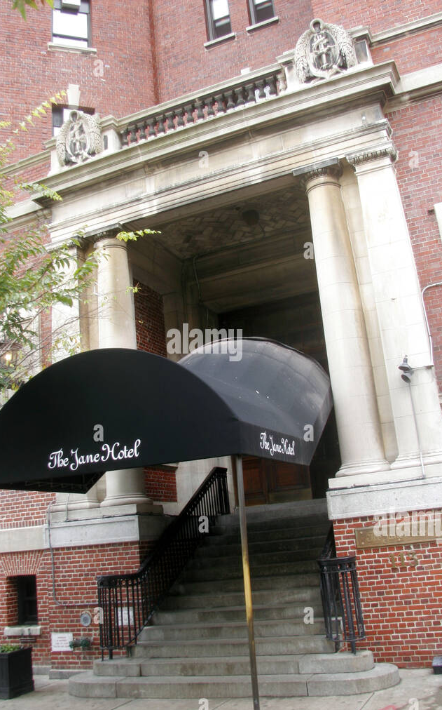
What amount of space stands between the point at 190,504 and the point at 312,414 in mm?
4036

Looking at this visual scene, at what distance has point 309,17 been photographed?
54.4ft

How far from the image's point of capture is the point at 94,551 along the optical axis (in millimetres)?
11242

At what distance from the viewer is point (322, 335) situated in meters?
15.2

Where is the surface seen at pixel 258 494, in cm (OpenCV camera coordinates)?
(85, 316, 1495)

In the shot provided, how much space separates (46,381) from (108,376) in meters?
0.95

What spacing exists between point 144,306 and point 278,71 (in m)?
5.30

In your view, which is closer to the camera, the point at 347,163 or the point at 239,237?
the point at 347,163

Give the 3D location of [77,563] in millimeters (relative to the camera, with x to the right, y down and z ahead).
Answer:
(-2488, 3598, 11360)

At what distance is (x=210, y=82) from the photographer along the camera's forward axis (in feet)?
57.1

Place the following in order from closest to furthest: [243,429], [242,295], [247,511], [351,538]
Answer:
[243,429] < [351,538] < [247,511] < [242,295]

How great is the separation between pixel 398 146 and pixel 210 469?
7243 mm

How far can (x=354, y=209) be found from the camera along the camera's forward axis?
36.1 ft

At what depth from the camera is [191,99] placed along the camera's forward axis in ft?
40.5

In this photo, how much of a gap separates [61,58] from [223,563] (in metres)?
13.9

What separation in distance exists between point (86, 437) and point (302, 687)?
394 centimetres

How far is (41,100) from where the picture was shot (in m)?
17.2

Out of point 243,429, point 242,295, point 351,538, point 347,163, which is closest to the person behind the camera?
point 243,429

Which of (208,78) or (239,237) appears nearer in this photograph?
(239,237)

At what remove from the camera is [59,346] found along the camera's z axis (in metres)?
12.0

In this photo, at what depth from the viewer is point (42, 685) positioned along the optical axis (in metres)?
10.7

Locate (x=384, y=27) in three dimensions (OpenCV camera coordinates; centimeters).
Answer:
(290, -581, 1207)

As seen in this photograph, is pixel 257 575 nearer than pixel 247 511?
Yes
